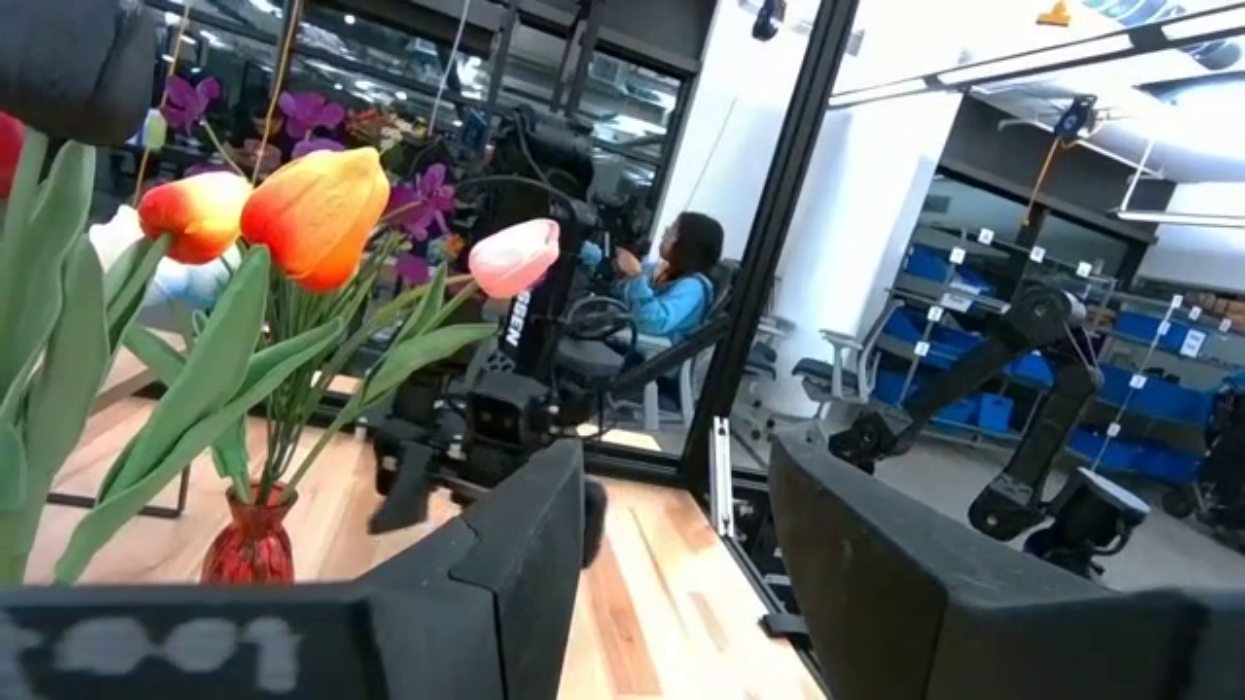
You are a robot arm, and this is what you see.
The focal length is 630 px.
If air were blown at the dark tulip @ column 74, row 41 from the outside inward toward the photo's middle, which way would the dark tulip @ column 74, row 41 be pushed, left or right?
A: right
B: left

A

If the dark tulip @ column 74, row 41 and the pink tulip @ column 512, row 259 were packed in a box in reverse order from how the photo shows them, which side would the dark tulip @ column 74, row 41 be on, left or right?
A: right
B: left

A

In a horizontally flipped copy of this photo, is the leaf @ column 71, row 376 to the left or right of the pink tulip @ column 512, row 259?
A: right
B: left

A

Which direction, left or right, would you tug the leaf to get it nearer the middle of the image?
A: left
B: right

B

Suppose you skip the pink tulip @ column 512, row 259 except when it is nearer the camera than the leaf. Do you skip the pink tulip @ column 512, row 259?
A: yes
B: no

A

Should the photographer's focus distance for the pink tulip @ column 512, row 259 be set farther or nearer compared with that for the leaf?
A: nearer
B: farther

B

